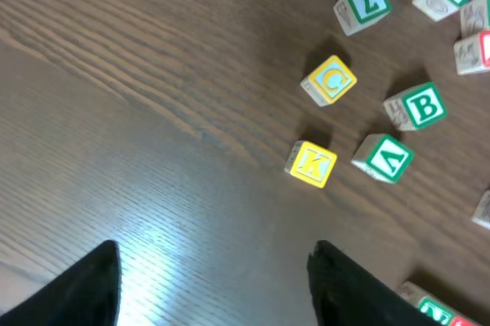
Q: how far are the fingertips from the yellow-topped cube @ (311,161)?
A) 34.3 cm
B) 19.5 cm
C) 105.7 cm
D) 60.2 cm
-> B
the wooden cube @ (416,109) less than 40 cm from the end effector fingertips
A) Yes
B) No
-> A
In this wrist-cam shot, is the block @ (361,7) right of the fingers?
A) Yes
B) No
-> A
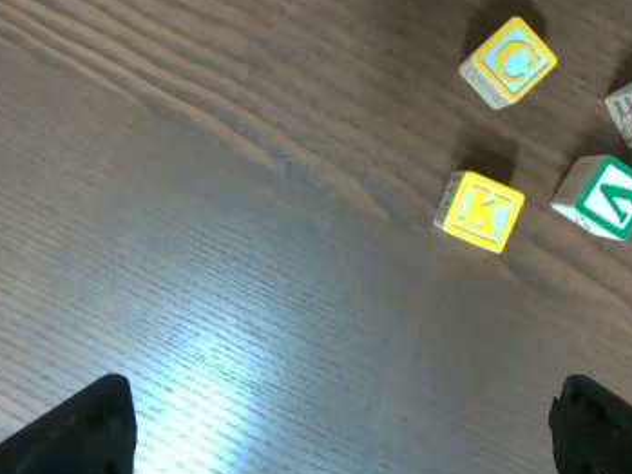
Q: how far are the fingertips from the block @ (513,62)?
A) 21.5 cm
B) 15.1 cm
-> A
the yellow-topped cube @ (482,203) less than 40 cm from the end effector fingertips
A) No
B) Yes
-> B
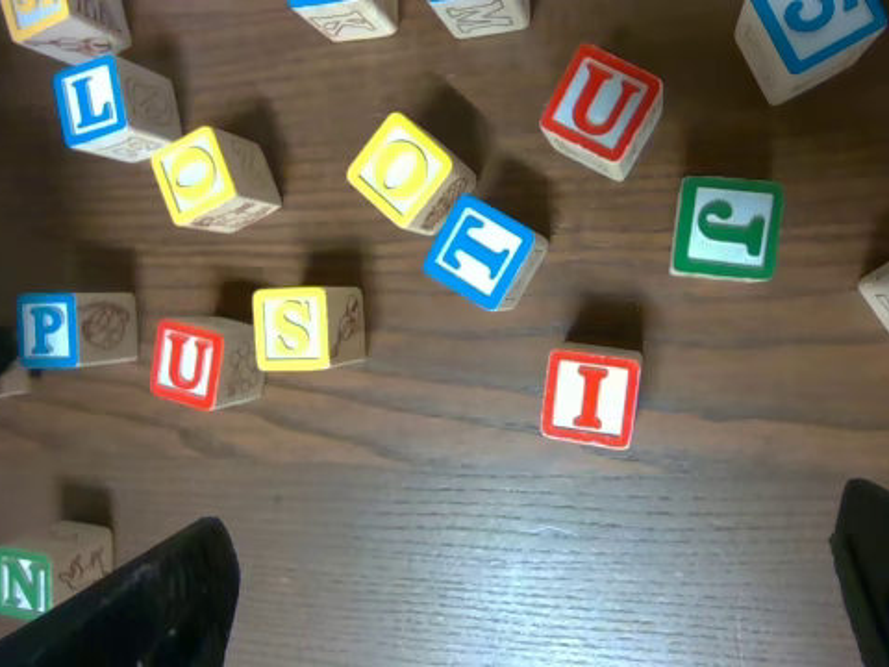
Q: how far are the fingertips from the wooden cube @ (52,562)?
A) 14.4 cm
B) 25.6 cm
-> B
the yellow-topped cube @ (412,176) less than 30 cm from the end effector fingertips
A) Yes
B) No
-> A
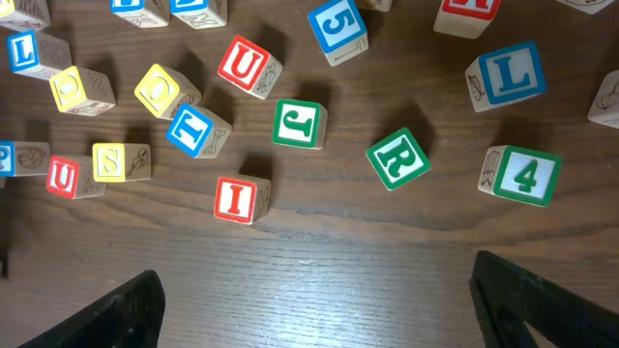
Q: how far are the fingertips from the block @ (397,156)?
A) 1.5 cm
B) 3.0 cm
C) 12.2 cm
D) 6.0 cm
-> C
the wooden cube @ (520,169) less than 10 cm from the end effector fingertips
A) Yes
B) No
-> B
